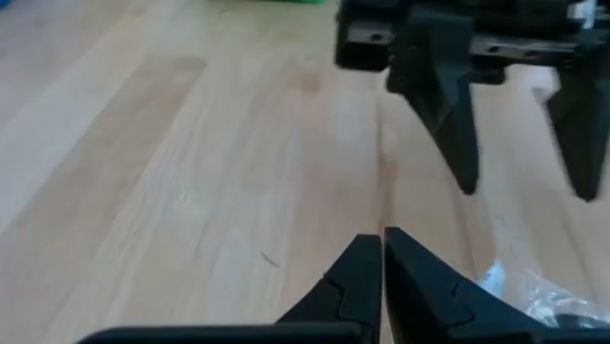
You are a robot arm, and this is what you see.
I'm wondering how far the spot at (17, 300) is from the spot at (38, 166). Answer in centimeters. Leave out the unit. 8.5
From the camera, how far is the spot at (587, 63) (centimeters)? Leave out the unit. 17.9
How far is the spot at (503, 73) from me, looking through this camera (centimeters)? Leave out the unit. 21.0
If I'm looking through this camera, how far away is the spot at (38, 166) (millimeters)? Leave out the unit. 240
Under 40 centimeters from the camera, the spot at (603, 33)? yes
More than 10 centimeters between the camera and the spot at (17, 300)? yes
